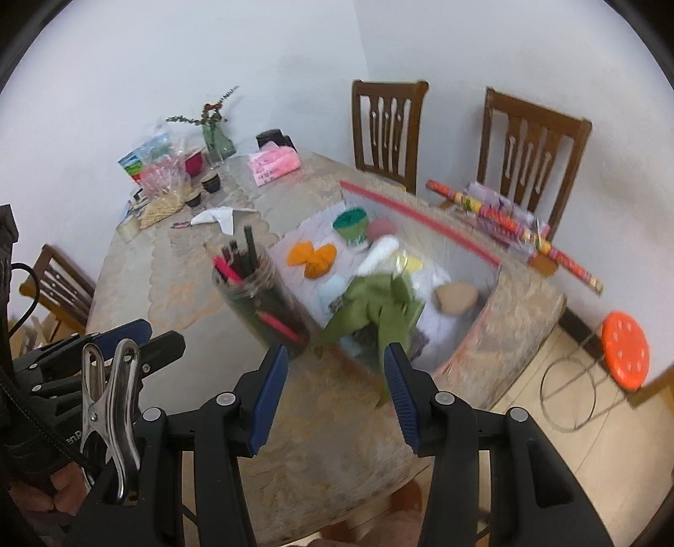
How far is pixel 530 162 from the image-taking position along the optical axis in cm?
62.6

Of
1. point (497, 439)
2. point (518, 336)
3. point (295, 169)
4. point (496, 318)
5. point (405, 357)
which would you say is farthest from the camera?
point (295, 169)

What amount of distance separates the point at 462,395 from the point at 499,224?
753 mm

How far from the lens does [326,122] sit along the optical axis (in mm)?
1266

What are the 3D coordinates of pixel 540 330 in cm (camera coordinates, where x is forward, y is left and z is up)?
(24.7, -25.5, -6.0)

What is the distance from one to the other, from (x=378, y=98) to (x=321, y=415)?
1.17m

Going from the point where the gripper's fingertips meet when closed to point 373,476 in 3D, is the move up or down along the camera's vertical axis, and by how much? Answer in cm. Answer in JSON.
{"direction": "down", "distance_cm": 14.7}

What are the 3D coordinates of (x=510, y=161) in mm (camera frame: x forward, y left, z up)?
(698, -618, 432)

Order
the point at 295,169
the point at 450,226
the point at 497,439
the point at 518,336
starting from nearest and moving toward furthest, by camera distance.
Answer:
the point at 497,439 < the point at 518,336 < the point at 450,226 < the point at 295,169

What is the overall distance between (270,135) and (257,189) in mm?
216

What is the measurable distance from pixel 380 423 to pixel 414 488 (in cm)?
72.7

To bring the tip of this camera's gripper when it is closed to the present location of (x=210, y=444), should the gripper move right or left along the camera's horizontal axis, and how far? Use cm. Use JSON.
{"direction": "left", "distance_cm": 3.6}

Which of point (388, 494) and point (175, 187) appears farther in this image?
point (175, 187)

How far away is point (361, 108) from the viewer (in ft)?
3.43

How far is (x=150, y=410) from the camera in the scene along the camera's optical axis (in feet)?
0.20

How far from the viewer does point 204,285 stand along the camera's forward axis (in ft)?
1.38

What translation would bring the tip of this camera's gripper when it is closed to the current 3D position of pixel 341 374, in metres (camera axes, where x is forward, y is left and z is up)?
(0.144, -0.004, -0.065)

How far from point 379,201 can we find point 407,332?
20.5 centimetres

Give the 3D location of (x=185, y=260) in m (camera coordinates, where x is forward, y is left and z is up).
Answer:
(0.490, 0.327, 0.048)

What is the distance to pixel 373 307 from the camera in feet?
0.74

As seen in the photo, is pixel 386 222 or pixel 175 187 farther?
pixel 175 187

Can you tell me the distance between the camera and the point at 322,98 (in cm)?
116.6

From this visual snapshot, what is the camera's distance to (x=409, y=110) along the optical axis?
805 mm

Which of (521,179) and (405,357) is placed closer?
(405,357)

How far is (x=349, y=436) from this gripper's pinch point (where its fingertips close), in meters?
0.15

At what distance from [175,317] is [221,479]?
0.42 m

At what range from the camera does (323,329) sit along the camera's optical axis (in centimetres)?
24.4
